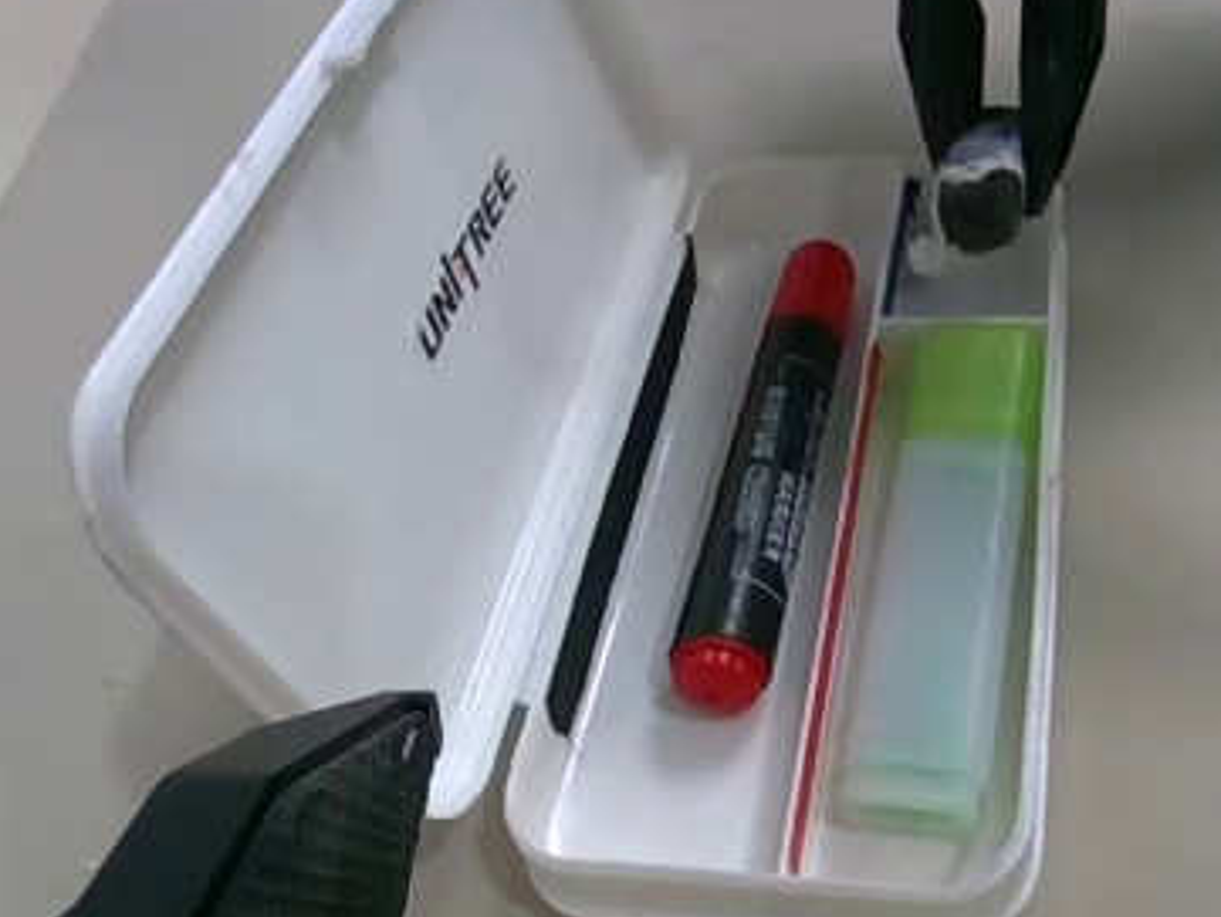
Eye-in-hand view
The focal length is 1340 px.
Tell me the width of the red marker near (755,485) in the real world. A rough figure will do. 18mm
Give the depth of the red marker near (755,485) relative to the camera. A rough figure will do. 258mm.
what's the real distance the light green marker near (948,573) to the red marker near (755,485)
A rough figure will do. Close to 41mm.
